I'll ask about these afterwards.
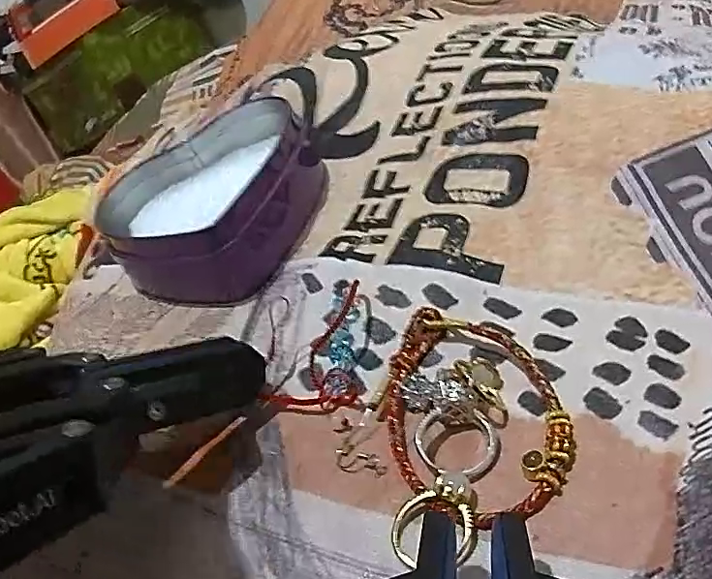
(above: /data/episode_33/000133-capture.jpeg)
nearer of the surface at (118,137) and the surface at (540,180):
the surface at (540,180)
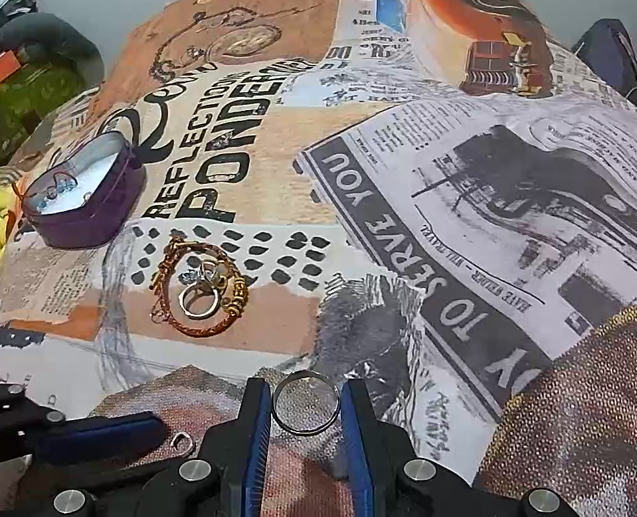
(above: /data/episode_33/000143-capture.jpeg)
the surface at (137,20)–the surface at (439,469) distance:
182.3 centimeters
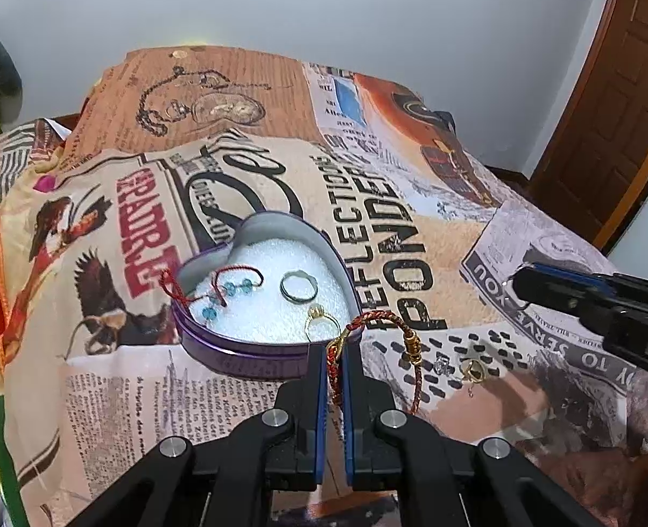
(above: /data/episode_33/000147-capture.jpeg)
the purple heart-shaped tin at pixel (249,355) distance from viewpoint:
14.9 centimeters
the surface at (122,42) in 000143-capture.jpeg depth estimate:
144.4 centimeters
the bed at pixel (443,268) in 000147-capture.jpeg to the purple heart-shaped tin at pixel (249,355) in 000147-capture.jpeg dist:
17.5 centimeters
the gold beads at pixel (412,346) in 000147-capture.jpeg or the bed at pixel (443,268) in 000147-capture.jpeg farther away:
the bed
